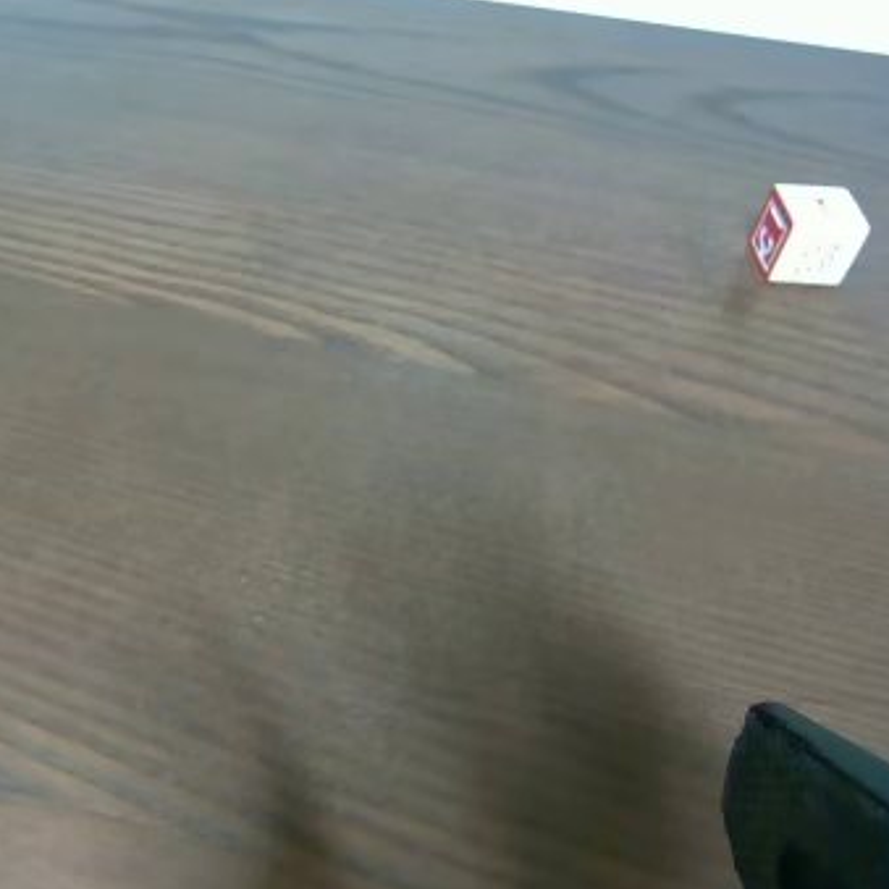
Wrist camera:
Input: Hey, is the pale cube at pixel (x=809, y=237) within 6 inches of your fingertips right now? True or false?
Output: false
